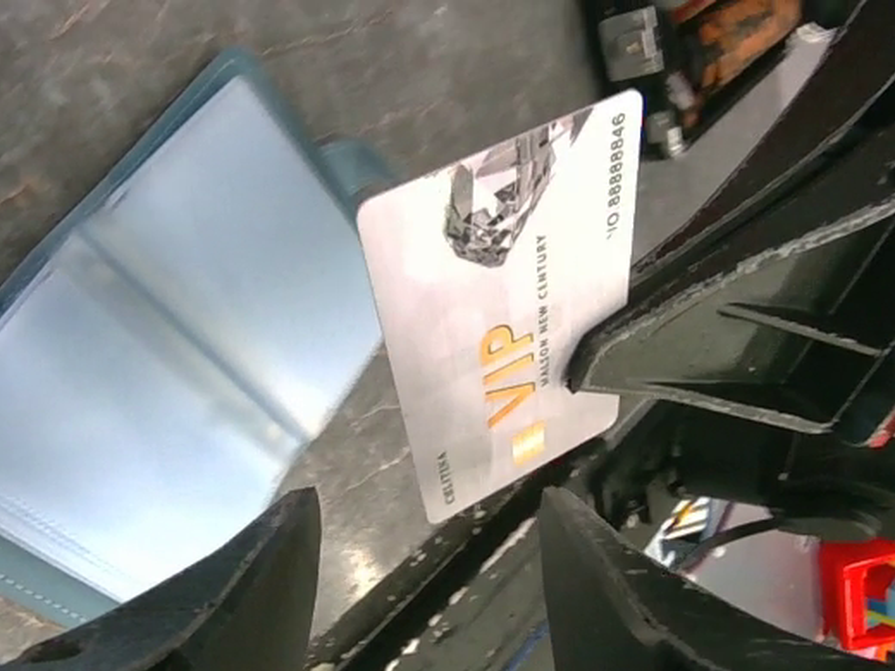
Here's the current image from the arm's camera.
is the whitish-grey credit card sitting to the left of the fingers?
[1] No
[2] Yes
Answer: [1] No
Which way across the photo must the whitish-grey credit card be dragged so that it reaches the light-blue card holder at pixel (105, 422)? Select right or left.
[1] right
[2] left
Answer: [2] left
Versus the whitish-grey credit card, is the light-blue card holder at pixel (105, 422) closer or farther in camera depth?
[1] closer
[2] farther
Answer: [2] farther
Judging by the image, which way, down or up, should the whitish-grey credit card go to reach the light-blue card holder at pixel (105, 422)?
[1] down
[2] up
Answer: [1] down
